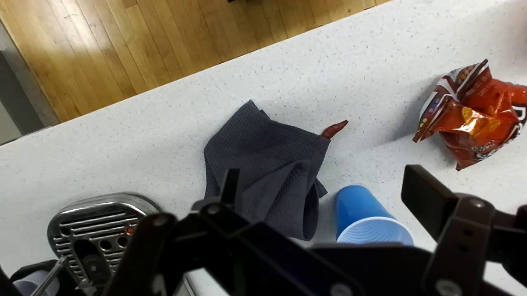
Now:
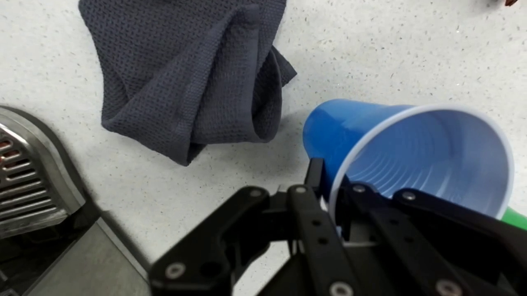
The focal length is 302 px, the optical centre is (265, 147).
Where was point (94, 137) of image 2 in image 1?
hidden
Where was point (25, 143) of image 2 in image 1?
hidden
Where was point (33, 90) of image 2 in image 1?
[158, 186]
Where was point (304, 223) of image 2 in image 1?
on the gripper
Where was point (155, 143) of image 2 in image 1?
hidden
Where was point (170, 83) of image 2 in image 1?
[252, 197]
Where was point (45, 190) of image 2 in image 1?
hidden
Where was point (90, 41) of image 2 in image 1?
[202, 163]
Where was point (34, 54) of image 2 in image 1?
[164, 166]
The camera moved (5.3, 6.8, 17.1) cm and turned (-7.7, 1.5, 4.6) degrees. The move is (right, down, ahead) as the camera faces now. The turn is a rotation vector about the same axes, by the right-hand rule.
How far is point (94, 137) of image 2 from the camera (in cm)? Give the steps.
Same point in image 1: hidden, so can't triangulate
Depth ~ 32.2 cm
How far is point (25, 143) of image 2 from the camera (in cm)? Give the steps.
Same point in image 1: hidden, so can't triangulate
Depth ~ 27.9 cm
